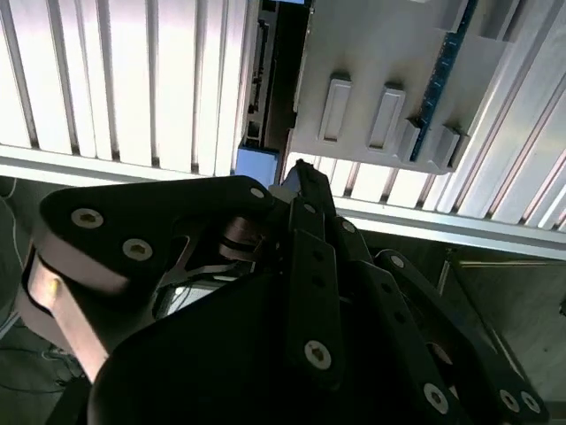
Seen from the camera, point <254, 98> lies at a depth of 6.5 in.
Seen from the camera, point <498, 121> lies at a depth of 12.6 in.
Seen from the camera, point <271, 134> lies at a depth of 6.8 in.
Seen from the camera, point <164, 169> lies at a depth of 14.1 in.
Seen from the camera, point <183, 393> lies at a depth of 2.2 in.
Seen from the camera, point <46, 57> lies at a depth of 11.8 in.
